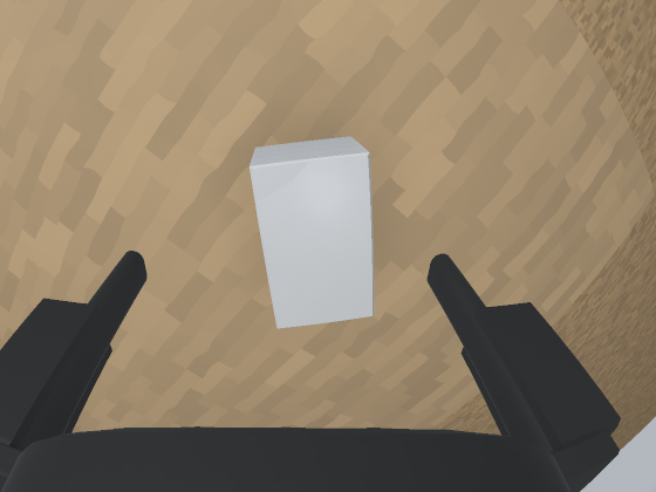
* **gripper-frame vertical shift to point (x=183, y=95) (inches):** 1.9 up
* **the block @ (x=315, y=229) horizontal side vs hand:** right
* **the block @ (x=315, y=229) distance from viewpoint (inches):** 6.4
